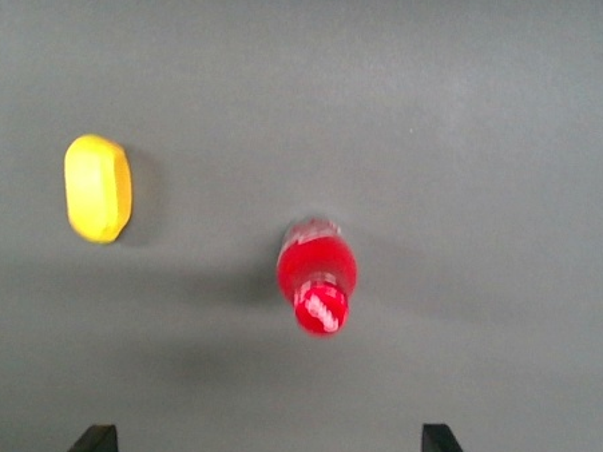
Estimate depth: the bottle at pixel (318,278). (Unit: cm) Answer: 26.3 cm
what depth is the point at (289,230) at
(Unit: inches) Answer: 16.5 in
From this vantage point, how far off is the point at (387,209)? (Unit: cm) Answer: 42.9 cm
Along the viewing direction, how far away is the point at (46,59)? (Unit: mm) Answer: 409 mm
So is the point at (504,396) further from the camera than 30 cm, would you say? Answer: Yes
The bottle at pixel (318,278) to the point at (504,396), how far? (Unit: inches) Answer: 11.3 in
